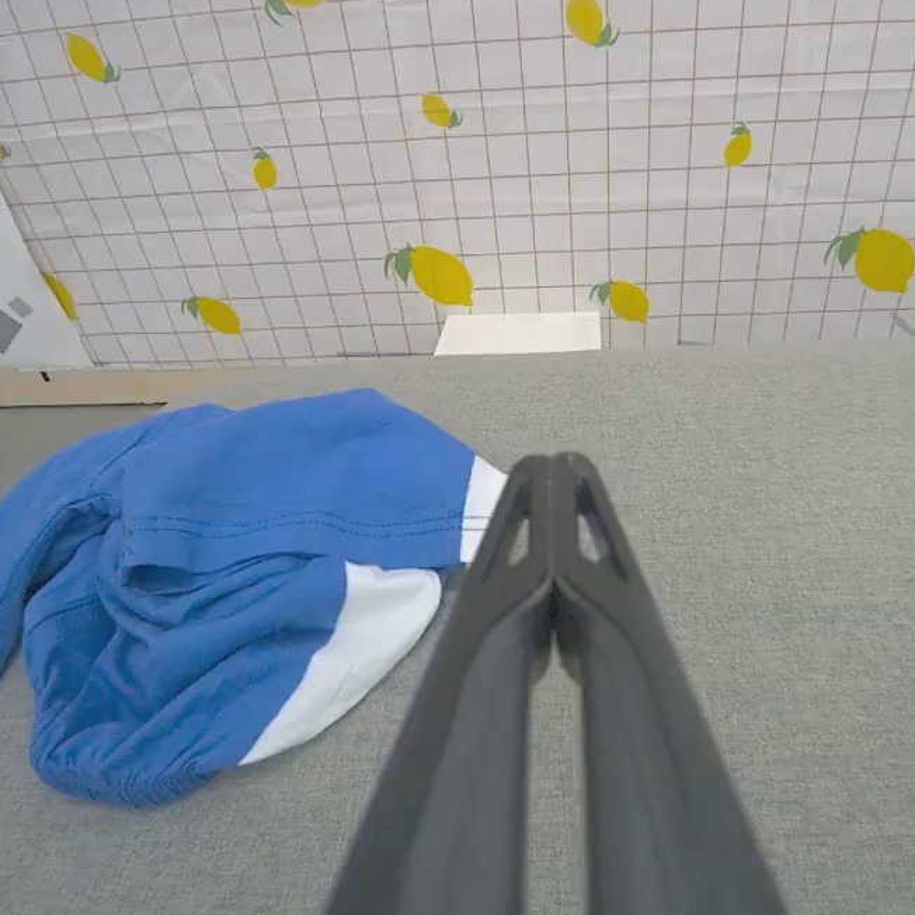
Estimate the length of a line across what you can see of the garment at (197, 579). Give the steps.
Actual size: about 17.4 cm
Endpoints: (64, 793), (312, 397)
Size in the image = sqrt((312 - 64)^2 + (793 - 397)^2) = 467 px
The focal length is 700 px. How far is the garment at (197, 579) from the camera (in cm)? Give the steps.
Distance from the camera = focal length * actual size / size in the image = 700 * 17.4 / 467 = 26.1 cm
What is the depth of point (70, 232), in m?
0.953
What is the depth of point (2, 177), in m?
0.909
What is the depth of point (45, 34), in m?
0.800
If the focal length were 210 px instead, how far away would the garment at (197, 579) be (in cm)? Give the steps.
Distance from the camera = focal length * actual size / size in the image = 210 * 17.4 / 467 = 7.8 cm
